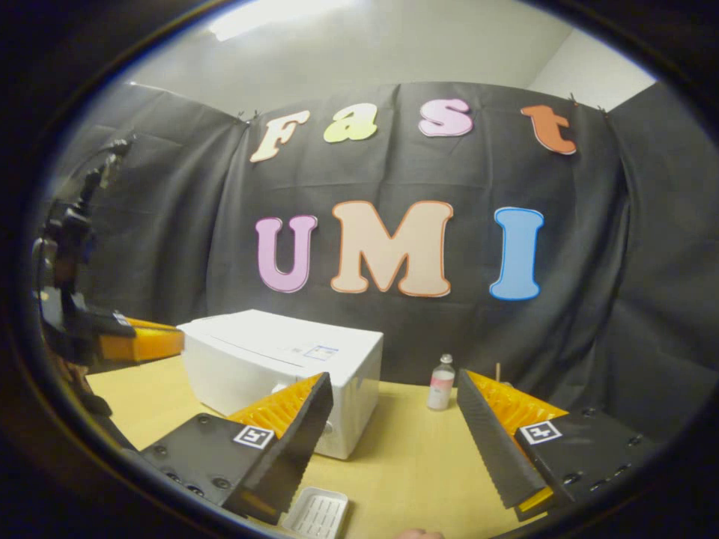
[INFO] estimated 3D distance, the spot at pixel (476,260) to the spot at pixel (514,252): 4.7 inches
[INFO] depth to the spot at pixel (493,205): 23.1 inches
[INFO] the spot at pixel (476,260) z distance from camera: 23.9 inches
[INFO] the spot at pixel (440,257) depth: 25.3 inches
